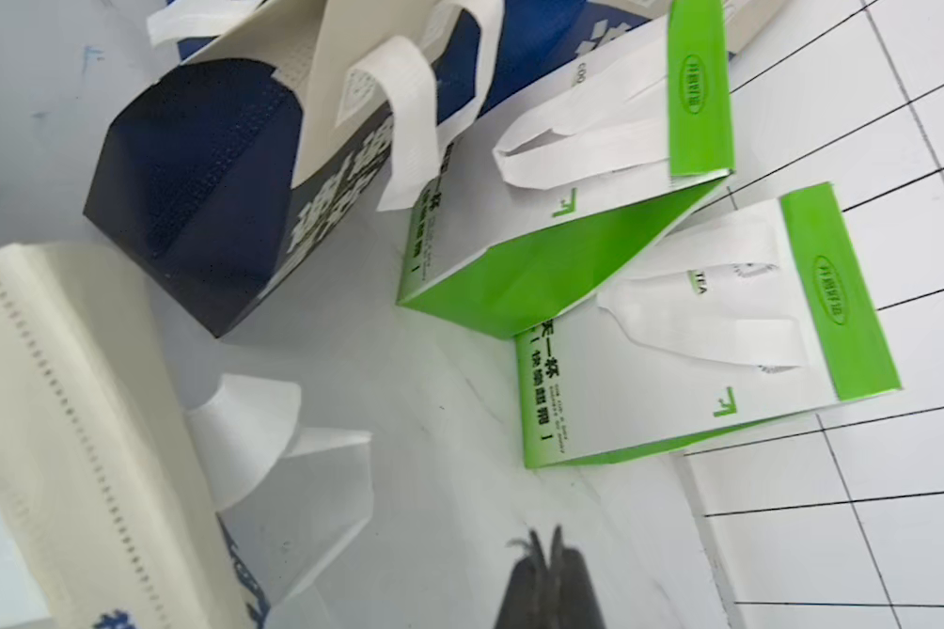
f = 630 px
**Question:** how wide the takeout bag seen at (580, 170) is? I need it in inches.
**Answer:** 5 inches

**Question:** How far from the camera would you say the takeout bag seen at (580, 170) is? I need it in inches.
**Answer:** 14 inches

